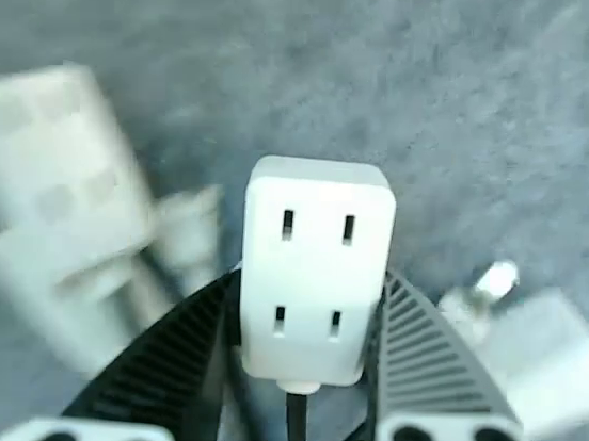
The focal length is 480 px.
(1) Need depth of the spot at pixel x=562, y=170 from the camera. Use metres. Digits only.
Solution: 0.136
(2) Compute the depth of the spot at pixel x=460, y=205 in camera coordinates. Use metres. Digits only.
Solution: 0.143
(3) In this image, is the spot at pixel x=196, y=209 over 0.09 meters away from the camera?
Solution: yes
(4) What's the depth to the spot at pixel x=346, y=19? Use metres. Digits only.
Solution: 0.129
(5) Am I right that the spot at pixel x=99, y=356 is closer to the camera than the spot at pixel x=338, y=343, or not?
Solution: no
